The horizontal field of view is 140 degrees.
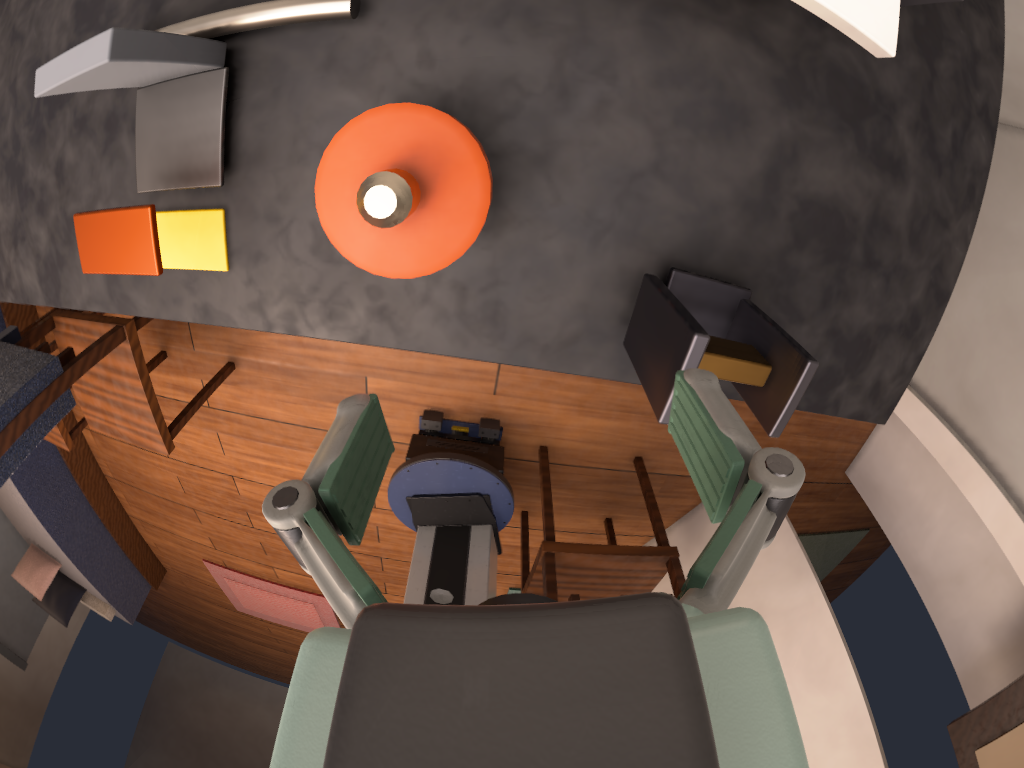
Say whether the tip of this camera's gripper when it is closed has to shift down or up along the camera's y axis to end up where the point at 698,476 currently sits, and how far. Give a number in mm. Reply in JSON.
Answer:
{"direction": "down", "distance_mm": 18}

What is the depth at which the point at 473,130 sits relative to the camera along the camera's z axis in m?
0.229

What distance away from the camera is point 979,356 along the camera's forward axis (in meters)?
0.694

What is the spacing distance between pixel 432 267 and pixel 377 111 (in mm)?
91

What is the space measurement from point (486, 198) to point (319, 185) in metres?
0.092

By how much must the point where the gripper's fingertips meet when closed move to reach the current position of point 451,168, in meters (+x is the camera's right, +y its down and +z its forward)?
(-0.035, -0.116, 0.052)

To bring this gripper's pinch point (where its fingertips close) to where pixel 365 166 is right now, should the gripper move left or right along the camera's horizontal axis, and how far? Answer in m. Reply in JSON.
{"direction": "left", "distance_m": 0.081}

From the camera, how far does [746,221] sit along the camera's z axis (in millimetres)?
255

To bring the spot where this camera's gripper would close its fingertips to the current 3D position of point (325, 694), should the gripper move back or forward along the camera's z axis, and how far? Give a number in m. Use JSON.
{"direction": "back", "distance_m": 0.094}

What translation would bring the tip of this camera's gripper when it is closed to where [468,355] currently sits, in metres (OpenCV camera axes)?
(-0.039, -0.031, 0.183)

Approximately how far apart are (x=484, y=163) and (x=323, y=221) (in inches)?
3.69

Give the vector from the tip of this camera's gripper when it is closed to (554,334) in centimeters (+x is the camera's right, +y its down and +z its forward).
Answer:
(2.6, -4.6, 17.3)

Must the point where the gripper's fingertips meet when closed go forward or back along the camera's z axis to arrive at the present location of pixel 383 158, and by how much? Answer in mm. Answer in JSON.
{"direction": "forward", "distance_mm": 48}

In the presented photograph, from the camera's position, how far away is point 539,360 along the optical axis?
0.321 meters

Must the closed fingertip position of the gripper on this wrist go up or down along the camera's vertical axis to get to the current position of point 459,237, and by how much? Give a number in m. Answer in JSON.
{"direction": "up", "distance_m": 0.086}

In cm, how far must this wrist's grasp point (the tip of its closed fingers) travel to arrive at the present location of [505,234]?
17.1

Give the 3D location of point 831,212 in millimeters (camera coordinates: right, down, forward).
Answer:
(253, -136, 243)

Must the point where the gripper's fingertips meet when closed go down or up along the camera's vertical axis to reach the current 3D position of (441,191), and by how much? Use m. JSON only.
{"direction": "up", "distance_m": 0.107}

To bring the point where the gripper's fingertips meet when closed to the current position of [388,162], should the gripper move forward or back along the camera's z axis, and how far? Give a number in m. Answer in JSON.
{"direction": "forward", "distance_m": 0.049}

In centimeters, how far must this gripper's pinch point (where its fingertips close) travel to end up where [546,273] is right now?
17.1
